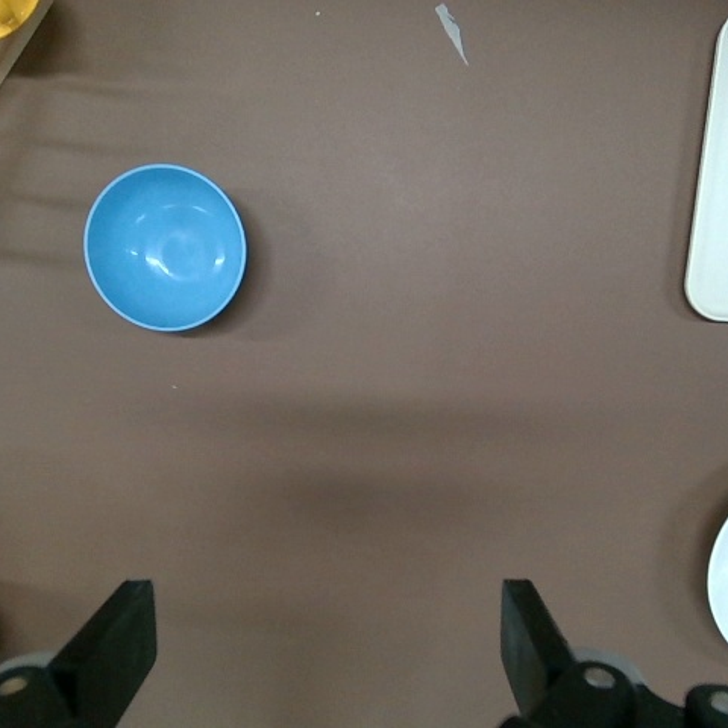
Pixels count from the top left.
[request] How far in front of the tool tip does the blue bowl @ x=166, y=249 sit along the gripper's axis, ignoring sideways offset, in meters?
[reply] The approach-axis offset between the TCP and the blue bowl @ x=166, y=249 is 0.366m.
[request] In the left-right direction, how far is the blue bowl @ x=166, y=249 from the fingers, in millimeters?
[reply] The lateral move that lines the hand up with the blue bowl @ x=166, y=249 is 168mm to the left.
